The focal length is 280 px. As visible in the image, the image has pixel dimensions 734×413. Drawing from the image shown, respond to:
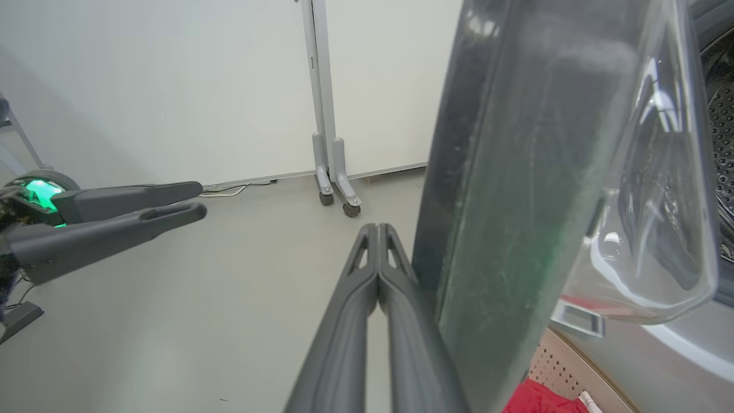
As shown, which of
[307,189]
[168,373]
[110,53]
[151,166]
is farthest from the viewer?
[307,189]

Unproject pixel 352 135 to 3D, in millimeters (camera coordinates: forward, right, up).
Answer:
(980, -47, 317)

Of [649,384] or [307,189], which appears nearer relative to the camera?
[649,384]

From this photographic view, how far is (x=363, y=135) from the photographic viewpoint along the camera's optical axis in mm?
994

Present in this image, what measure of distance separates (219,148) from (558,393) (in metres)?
1.066

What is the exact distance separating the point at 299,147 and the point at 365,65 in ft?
1.136

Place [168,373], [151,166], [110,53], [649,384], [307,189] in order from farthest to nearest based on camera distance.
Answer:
[307,189] > [151,166] > [110,53] > [168,373] > [649,384]

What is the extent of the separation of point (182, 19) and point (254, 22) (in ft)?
0.591

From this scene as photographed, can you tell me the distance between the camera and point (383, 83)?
3.065 feet

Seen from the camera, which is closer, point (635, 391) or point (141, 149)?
point (635, 391)

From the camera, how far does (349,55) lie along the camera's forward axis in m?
0.866

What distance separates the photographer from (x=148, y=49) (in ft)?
2.401

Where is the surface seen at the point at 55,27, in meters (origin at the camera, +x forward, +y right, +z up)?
(0.652, -0.772, 0.496)

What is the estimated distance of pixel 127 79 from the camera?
2.456 ft

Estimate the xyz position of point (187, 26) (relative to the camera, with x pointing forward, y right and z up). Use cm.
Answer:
(73.4, -47.1, 53.0)

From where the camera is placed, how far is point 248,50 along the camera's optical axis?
82.4 cm

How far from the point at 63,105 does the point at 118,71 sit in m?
0.174

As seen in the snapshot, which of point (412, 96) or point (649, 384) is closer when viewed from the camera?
point (649, 384)

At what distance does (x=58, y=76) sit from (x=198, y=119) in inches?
13.23

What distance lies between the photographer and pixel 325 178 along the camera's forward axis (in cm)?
106.0

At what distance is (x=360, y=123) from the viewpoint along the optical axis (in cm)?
97.2

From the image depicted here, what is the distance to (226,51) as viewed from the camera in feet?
2.617

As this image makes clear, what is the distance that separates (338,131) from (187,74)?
45.7cm
